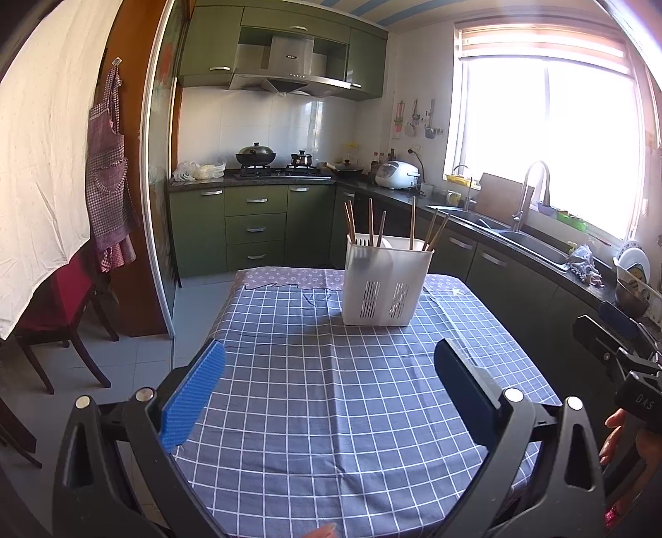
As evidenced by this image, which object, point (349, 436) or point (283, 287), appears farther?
point (283, 287)

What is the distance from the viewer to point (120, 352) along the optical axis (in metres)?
1.08

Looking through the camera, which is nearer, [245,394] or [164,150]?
[245,394]

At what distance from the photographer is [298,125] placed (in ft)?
6.97

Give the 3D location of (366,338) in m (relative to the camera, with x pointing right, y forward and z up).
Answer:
(0.067, 0.440, -0.119)

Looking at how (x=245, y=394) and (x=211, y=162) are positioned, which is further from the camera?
(x=211, y=162)

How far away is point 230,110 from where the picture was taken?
1.79 meters

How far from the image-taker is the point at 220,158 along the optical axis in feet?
6.37

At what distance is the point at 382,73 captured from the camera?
1.81 m

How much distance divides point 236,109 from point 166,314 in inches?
69.81

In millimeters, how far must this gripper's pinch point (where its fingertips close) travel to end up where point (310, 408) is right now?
223

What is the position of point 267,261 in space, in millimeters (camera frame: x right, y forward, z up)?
(-497, 2037, 81)

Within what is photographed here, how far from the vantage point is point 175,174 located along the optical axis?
157.6 cm

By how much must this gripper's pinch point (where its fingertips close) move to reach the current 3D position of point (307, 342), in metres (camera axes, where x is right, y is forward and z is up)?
(-0.036, 0.288, -0.085)

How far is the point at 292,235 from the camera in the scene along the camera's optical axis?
202.7cm

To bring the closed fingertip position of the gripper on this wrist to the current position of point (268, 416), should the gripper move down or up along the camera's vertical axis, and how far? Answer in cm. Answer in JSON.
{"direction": "down", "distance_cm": 15.0}

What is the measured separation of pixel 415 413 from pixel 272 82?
2.23m

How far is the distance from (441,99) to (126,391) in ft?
9.10

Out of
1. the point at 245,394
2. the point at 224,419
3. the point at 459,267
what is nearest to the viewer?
the point at 224,419

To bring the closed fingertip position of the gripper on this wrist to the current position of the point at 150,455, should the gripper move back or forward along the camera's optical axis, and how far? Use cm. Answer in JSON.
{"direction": "back", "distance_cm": 8.9}

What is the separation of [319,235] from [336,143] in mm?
1027

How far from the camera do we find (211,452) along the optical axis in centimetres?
21.6

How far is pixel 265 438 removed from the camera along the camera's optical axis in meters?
0.25

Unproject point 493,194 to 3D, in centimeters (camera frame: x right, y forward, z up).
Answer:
(102.8, 130.1, 47.8)

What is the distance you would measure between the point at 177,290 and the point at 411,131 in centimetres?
230.0

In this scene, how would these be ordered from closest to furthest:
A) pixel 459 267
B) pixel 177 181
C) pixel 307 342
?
pixel 307 342, pixel 459 267, pixel 177 181

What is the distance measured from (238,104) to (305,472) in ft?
8.00
